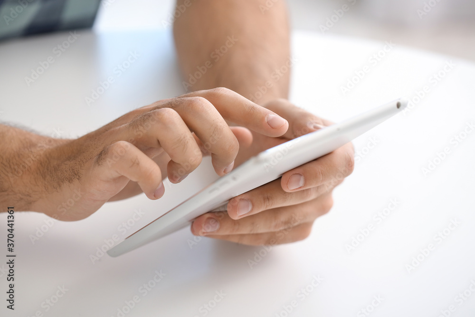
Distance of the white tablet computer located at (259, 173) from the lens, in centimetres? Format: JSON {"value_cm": 39.6}
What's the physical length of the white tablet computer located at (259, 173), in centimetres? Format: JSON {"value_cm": 21.5}
